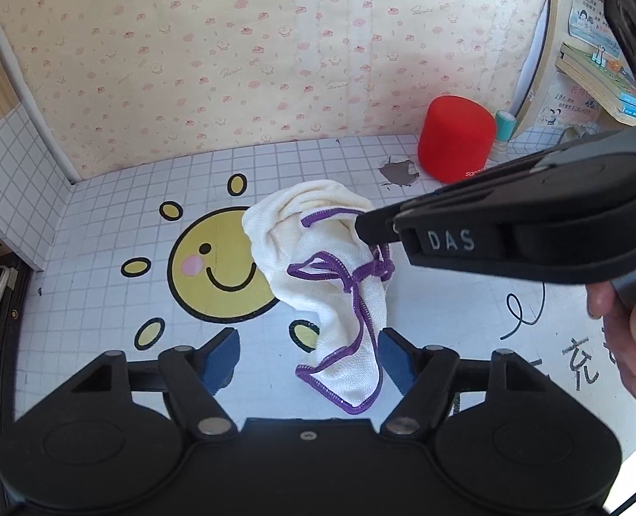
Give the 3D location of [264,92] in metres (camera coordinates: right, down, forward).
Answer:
(-0.055, -0.173, 0.298)

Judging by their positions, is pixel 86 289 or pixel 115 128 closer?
pixel 86 289

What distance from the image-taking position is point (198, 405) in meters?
0.065

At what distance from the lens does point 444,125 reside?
0.269 m

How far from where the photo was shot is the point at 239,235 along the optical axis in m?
0.283

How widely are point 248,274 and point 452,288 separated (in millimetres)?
175

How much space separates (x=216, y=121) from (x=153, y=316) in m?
0.216

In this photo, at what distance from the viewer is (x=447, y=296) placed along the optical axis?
25.2 centimetres

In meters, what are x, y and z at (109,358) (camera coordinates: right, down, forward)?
(-0.065, 0.032, 0.080)

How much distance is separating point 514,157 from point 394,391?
13.54 inches

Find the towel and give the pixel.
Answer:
(332, 252)

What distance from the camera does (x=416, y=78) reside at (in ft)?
0.971

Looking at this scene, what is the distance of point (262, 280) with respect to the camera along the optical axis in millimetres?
260

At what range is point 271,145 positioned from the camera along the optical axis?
35.2 centimetres

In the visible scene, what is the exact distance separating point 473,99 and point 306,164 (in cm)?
22.5

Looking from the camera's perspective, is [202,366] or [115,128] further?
[115,128]

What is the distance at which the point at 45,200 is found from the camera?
266 mm

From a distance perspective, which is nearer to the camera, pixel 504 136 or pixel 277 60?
pixel 277 60
